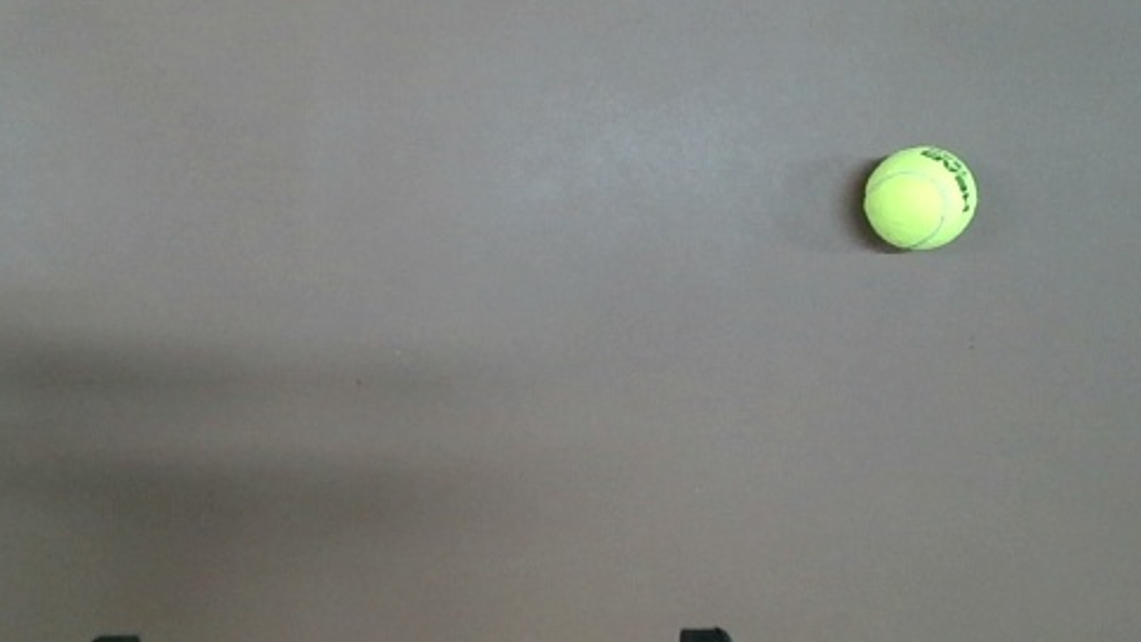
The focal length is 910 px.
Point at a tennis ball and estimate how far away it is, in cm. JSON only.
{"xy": [921, 191], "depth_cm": 56.9}
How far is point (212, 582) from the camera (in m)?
0.666
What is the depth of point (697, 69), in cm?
62.1
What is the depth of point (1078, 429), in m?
0.635
